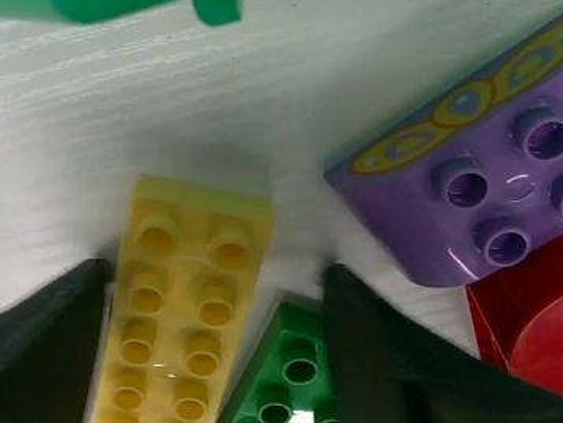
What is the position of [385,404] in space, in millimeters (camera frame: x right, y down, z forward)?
(15, 27, 89)

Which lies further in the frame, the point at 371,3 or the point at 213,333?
the point at 213,333

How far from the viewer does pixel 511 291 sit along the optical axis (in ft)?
0.422

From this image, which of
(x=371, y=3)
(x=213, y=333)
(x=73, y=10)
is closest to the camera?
(x=73, y=10)

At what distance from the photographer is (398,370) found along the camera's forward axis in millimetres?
85

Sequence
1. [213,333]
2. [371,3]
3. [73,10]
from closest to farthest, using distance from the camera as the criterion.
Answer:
[73,10] → [371,3] → [213,333]

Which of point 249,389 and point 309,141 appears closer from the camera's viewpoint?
point 309,141

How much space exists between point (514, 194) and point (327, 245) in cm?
4.4

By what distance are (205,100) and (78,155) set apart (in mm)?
31

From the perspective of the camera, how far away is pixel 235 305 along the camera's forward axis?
142 mm

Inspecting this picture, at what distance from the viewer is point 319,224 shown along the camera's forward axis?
14.3cm

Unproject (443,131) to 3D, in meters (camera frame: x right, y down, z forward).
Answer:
(0.030, -0.015, 0.119)

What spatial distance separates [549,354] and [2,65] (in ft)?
0.405

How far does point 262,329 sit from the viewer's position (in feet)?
0.519

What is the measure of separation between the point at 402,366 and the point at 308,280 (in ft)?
0.216

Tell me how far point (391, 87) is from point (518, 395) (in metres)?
0.071

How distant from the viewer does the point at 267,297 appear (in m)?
0.153

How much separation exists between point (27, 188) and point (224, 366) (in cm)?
6.3

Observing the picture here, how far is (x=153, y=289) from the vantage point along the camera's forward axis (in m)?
0.135

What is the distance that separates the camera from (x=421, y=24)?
12.1 centimetres

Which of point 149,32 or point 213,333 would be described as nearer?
point 149,32

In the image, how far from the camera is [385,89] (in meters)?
0.128

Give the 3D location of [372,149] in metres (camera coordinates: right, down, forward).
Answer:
(0.019, -0.013, 0.131)
